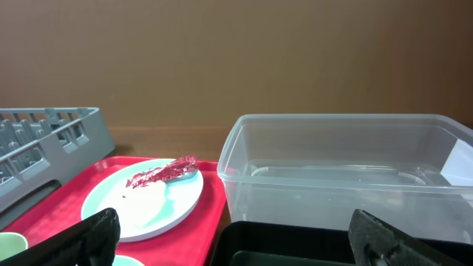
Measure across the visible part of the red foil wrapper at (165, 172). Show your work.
Physical span ≈ 13.3 cm
Edges: (126, 186), (196, 161)
Span in pixels = sqrt((196 - 126)^2 + (186 - 161)^2) = 74 px
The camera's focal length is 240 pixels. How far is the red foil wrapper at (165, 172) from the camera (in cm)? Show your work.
Depth = focal length * physical span / span in pixels = 240 * 13.3 / 74 = 43.1 cm
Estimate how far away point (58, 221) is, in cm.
36.3
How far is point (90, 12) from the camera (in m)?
0.576
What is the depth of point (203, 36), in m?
0.561
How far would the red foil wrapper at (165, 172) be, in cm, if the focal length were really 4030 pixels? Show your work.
Depth = focal length * physical span / span in pixels = 4030 * 13.3 / 74 = 724.3 cm
